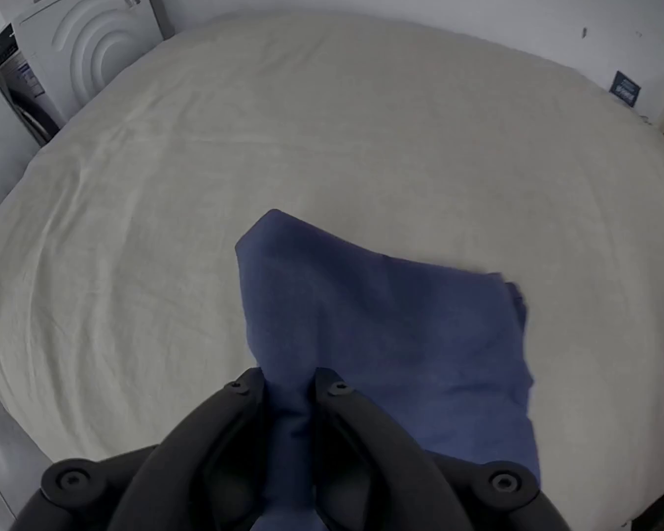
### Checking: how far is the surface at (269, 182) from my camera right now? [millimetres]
Around 273 mm.

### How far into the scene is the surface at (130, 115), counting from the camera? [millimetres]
Around 352 mm.

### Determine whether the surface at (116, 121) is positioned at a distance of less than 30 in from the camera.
Yes.

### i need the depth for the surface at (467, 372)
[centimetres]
Around 18.8 cm.

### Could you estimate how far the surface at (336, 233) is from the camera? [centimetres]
Around 24.8 cm.

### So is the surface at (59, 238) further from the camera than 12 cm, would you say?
Yes.

